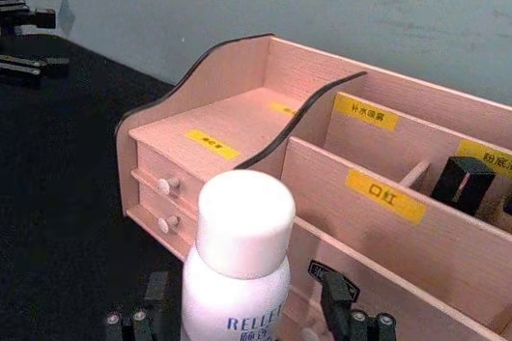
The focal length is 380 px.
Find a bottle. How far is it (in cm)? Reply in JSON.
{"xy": [236, 267], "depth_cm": 13.2}
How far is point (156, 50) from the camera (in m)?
0.625
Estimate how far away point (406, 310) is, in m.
0.181
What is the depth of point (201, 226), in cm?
13.5
